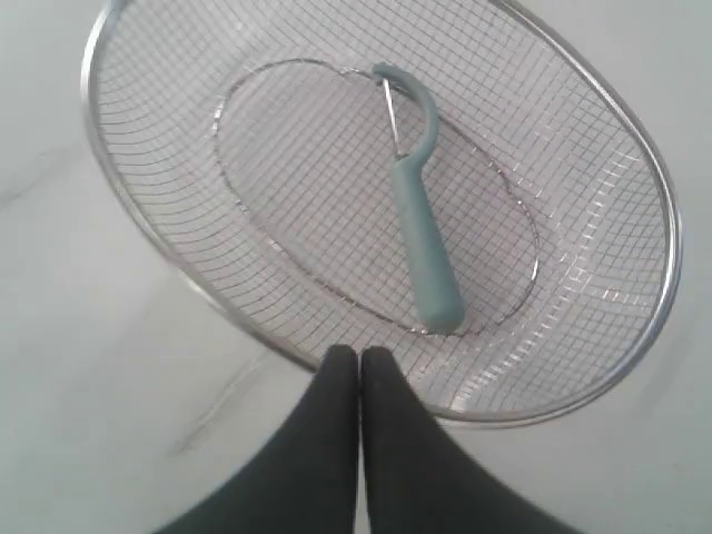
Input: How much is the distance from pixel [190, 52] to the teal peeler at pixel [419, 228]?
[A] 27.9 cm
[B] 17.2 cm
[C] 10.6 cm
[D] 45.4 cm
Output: [B]
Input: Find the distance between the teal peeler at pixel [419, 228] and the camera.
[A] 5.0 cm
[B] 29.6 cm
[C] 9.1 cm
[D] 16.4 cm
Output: [B]
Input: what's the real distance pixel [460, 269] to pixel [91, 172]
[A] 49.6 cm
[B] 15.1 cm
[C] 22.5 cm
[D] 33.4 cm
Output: [C]
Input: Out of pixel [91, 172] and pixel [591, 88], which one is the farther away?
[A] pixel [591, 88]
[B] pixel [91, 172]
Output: [B]
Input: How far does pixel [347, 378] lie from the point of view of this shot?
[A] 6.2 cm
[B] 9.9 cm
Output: [B]
